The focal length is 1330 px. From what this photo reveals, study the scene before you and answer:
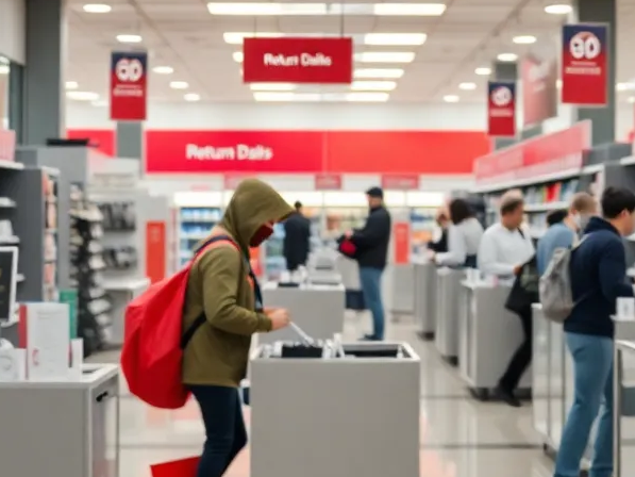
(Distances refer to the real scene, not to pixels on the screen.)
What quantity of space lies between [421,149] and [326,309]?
52.7ft

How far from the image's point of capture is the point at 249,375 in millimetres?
6173

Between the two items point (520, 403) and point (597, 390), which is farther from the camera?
point (520, 403)

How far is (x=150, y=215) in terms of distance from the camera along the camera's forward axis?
1847cm

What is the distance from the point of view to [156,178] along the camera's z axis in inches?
1094

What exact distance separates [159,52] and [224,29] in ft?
8.70

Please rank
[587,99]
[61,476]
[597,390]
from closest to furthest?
[61,476] < [597,390] < [587,99]

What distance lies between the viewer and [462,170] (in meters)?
27.5

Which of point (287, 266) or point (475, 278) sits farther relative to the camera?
point (287, 266)

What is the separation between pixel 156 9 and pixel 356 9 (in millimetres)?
2384

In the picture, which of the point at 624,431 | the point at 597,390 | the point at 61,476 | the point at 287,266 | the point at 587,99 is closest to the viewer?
the point at 61,476

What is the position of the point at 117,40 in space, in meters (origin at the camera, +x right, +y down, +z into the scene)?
(-2.81, -2.77, 18.90)

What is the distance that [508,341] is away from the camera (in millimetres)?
10983

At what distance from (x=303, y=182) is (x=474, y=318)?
15954mm

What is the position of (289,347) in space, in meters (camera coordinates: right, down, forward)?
(-0.13, 0.51, 6.18)

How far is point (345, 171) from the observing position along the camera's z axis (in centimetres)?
2758

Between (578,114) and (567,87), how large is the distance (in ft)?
7.35

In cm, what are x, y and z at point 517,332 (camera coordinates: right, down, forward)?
(165, 78, 1096)

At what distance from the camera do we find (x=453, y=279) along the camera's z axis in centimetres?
1344

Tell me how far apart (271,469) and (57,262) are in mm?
7913

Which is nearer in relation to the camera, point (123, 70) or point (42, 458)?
point (42, 458)

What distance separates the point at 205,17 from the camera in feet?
54.5

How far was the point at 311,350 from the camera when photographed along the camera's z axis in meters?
6.14
